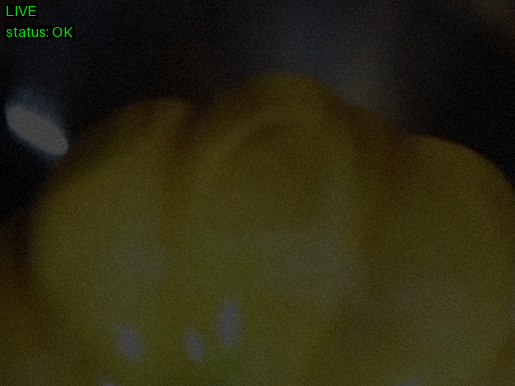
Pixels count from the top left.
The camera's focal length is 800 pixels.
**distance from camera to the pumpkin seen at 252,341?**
About 3.0 in

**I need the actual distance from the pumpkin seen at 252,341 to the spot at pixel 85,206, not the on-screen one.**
About 0.9 in

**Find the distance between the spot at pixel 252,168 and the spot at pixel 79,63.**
About 2.5 in

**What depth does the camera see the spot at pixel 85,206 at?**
About 3.3 in

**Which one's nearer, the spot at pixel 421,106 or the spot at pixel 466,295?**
The spot at pixel 466,295

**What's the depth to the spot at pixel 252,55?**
About 5.4 in

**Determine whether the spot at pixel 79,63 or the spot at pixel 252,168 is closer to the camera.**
The spot at pixel 252,168

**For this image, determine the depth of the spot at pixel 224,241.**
About 3.2 in

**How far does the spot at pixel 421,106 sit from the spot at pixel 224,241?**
About 2.9 in

